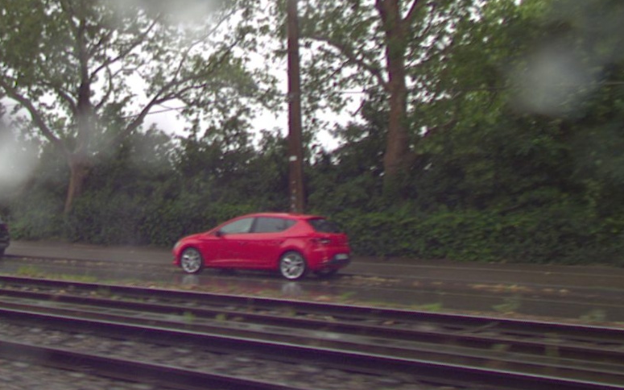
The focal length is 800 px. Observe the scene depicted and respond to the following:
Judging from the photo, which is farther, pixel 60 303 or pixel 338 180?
pixel 338 180

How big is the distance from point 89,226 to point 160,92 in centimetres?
638

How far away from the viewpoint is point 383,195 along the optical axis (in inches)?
950

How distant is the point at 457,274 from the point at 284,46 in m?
13.3

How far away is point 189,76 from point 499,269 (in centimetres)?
1443

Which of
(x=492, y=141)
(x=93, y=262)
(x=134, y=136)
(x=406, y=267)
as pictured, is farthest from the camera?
(x=134, y=136)

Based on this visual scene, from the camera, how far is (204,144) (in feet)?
90.6

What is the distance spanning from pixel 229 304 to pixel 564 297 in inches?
477

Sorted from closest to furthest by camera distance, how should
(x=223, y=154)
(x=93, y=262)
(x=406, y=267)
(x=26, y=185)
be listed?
(x=406, y=267) → (x=93, y=262) → (x=223, y=154) → (x=26, y=185)

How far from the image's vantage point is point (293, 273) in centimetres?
1764

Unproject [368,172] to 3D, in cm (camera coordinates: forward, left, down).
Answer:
(2630, -165, -67)

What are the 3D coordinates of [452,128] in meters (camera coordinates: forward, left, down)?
(24.38, -3.82, -1.84)

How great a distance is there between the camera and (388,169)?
23.8m

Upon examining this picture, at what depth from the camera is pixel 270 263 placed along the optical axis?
1783cm

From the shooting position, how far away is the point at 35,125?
1380 inches

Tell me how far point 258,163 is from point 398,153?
21.0 ft

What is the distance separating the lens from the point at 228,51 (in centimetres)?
3198

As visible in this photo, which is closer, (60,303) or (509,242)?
(60,303)

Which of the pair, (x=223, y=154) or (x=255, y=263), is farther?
(x=223, y=154)

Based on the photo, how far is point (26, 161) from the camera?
30.7 meters

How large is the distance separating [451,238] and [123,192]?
11.8 meters

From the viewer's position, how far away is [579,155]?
21.6 metres

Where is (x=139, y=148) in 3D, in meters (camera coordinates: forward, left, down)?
(30.46, 6.58, -1.74)
